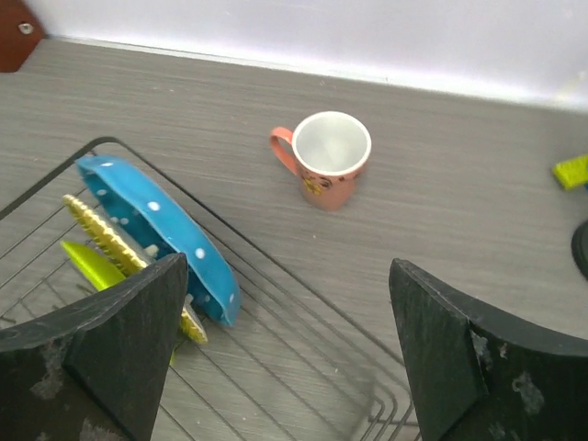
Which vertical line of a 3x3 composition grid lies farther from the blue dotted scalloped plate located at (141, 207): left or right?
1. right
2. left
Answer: 1
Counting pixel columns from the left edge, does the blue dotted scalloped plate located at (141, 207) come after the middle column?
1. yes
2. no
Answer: 2
